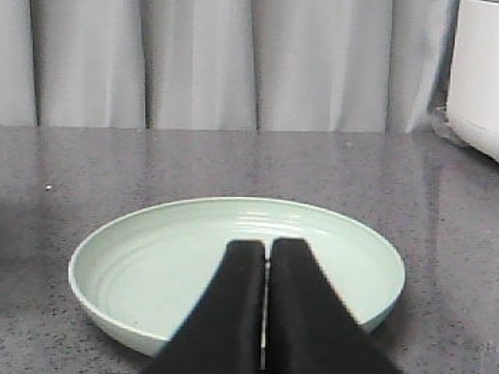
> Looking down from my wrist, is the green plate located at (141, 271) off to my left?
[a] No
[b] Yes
b
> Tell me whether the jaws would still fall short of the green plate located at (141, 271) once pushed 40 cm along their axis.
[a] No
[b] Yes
a
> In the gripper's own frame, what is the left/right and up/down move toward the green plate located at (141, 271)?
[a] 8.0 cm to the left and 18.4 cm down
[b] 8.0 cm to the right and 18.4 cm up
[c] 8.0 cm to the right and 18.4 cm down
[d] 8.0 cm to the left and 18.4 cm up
a
